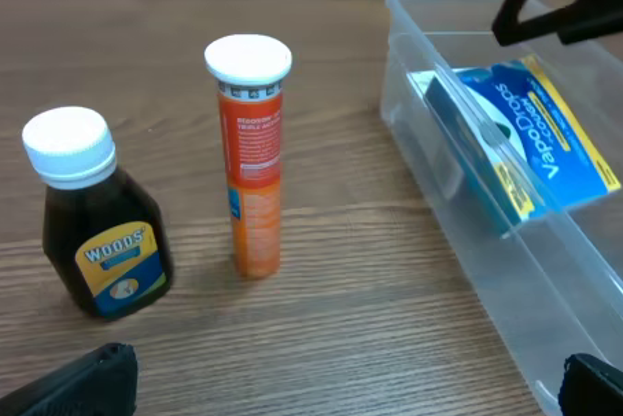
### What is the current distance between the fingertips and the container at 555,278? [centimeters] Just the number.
14.3

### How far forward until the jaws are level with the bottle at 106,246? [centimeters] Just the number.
10.1

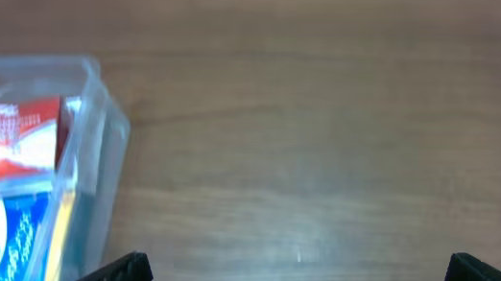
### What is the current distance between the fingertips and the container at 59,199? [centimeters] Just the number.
32.5

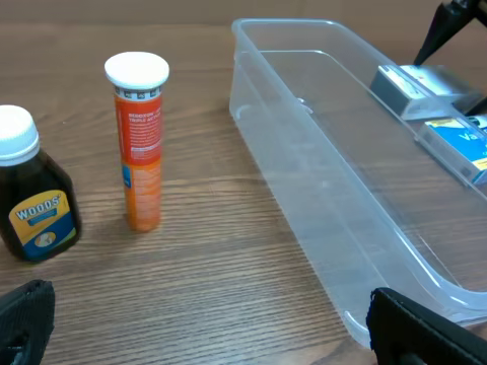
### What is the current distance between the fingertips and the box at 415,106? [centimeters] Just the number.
29.3

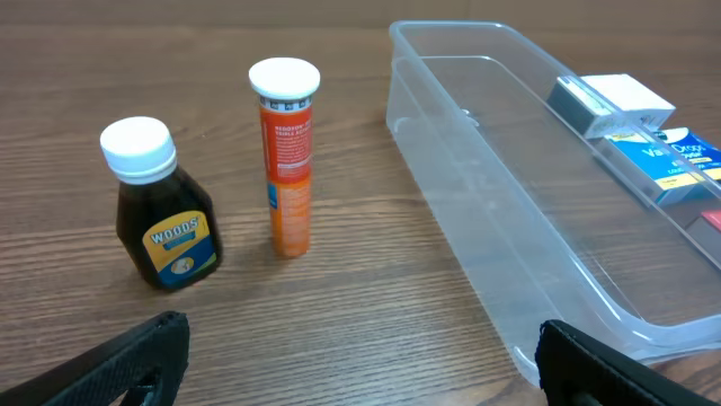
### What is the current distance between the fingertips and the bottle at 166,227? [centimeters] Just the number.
14.9

